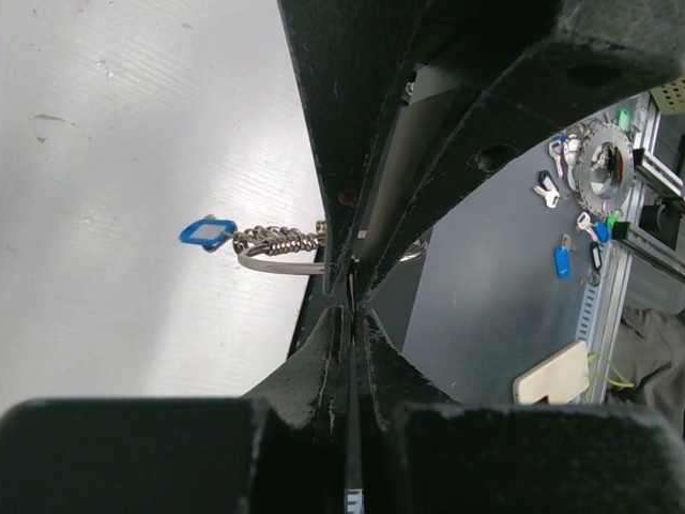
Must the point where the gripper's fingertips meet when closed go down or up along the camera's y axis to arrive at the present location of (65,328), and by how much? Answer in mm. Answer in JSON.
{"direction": "down", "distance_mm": 32}

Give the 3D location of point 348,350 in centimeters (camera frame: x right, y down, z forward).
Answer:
(0.1, 2.1, 10.5)

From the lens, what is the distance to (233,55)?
15.49 inches

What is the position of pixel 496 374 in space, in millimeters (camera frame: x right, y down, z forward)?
(201, 153, 596)

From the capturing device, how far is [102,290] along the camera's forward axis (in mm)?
352

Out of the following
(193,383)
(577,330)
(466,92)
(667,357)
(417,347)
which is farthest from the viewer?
(667,357)

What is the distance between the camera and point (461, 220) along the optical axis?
546mm

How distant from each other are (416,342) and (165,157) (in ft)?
1.048

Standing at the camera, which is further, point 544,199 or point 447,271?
point 544,199

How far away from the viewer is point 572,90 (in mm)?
70

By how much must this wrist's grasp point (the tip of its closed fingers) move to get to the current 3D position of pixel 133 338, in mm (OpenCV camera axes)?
(-167, 44, 216)

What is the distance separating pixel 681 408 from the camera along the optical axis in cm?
86.8

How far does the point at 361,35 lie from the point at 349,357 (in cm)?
6.4

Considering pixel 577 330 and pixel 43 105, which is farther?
pixel 577 330

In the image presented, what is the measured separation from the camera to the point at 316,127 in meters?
0.097

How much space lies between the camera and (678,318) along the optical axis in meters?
0.876

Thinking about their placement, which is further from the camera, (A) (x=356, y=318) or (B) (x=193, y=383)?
(B) (x=193, y=383)

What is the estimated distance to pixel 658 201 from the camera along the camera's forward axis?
0.779 metres

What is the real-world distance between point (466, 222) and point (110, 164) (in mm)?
378

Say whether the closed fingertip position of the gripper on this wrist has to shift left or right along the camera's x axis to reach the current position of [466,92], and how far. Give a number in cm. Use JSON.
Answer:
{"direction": "right", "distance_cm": 1.8}

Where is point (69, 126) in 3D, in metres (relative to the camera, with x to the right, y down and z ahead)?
(-0.195, -0.093, 0.336)

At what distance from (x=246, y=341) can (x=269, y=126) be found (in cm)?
19.0

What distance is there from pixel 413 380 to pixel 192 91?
1.171 feet

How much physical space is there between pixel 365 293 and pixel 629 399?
918 mm

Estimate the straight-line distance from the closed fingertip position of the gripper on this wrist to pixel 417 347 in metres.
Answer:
0.388

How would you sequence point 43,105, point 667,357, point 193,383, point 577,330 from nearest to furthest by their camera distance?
point 43,105 < point 193,383 < point 577,330 < point 667,357

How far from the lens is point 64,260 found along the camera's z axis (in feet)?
1.112
